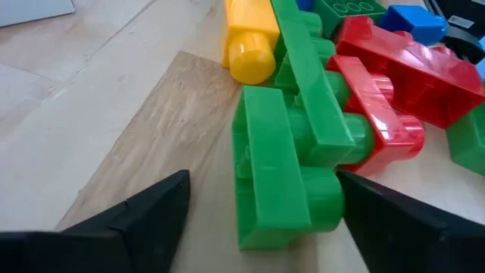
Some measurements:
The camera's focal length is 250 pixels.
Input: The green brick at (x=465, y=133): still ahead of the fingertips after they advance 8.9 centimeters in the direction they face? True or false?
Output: false
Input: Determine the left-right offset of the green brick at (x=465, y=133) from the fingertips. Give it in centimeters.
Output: About 13.0 centimeters to the right.
